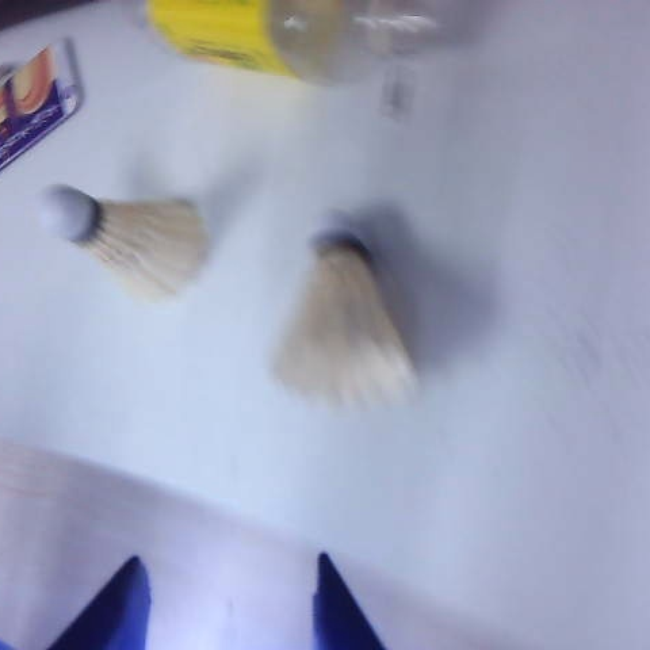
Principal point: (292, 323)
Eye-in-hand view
> Where would the bottle be in the camera's coordinate system (x forward, y right, z down)? Give x, y, z in m.
(0.314, 0.015, -0.143)
> Relative to the camera, where is the cream feather shuttlecock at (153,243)? Axes are x forward, y right, z down; units are m.
(0.327, -0.074, -0.043)
